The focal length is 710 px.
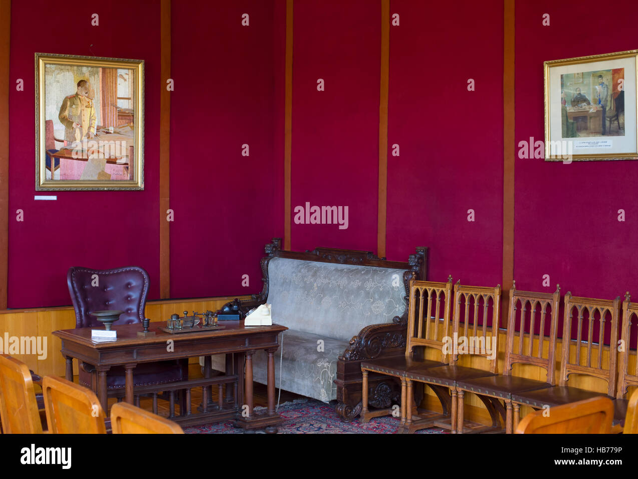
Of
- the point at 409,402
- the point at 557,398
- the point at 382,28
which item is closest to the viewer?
the point at 557,398

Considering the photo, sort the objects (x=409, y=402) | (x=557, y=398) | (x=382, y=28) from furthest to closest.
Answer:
(x=382, y=28) → (x=409, y=402) → (x=557, y=398)

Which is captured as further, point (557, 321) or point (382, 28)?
point (382, 28)

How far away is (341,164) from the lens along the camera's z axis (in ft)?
22.0

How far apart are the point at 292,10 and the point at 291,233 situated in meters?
2.27

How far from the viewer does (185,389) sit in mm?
5058

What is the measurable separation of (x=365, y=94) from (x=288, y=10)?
1.51 meters

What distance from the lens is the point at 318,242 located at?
6965 mm

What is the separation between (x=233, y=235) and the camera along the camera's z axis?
7.27 m

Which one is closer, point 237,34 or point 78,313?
point 78,313

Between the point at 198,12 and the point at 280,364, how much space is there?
3.60 m

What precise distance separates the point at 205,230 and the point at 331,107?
68.6 inches

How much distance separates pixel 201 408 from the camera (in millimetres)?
5132

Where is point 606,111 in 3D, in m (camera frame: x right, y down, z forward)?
(1.83, -0.81, 4.51)

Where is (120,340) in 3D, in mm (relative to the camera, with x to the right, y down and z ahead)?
(-1215, 616, 4352)

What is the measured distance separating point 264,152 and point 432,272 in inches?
99.7

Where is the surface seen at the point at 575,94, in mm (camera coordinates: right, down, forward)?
(1693, -961, 4690)

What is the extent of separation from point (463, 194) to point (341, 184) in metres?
1.49

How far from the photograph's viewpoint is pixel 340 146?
6706 mm

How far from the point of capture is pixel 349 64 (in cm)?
660

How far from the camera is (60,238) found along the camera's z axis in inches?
247

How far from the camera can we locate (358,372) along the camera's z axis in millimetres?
5304
